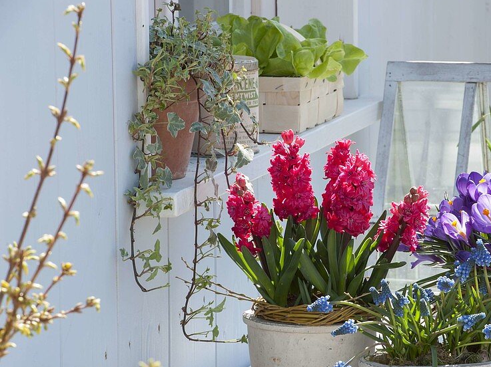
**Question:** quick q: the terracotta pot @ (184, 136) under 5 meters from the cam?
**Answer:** Yes

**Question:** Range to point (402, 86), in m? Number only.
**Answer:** 3.39

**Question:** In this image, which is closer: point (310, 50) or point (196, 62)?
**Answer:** point (196, 62)

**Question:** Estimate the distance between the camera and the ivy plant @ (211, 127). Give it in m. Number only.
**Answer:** 2.42

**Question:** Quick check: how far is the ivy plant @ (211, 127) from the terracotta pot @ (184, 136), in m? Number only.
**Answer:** 0.05

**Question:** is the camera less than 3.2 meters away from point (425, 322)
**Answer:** Yes

